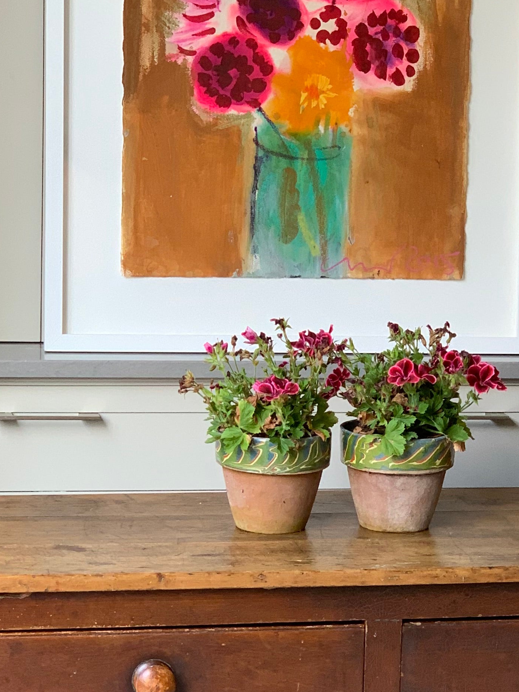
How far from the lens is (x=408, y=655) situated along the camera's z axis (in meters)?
2.07

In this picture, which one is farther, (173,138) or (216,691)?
(173,138)

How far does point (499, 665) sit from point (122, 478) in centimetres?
85

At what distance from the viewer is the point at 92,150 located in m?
2.74

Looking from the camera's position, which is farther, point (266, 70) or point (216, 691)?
point (266, 70)

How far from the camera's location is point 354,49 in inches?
109

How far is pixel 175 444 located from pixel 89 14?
2.50 ft

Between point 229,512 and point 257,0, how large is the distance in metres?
0.97

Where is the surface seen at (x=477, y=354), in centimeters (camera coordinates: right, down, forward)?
(40, 2, 284)

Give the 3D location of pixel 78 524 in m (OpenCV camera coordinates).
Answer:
(-0.26, 0.26, 2.20)

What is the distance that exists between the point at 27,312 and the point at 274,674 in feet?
3.42

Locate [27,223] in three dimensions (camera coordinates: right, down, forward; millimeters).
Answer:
(-420, -221, 2812)

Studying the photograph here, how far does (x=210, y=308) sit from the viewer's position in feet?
9.13

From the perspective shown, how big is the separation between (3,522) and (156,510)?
0.76ft

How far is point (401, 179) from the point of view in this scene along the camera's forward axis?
2808mm

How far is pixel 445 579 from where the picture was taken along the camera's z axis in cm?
202

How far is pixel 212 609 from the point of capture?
6.64 feet

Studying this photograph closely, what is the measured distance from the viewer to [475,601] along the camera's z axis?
81.5 inches

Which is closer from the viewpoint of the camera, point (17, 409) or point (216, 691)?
point (216, 691)

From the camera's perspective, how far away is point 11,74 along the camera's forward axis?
278 cm

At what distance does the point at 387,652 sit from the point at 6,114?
1262mm
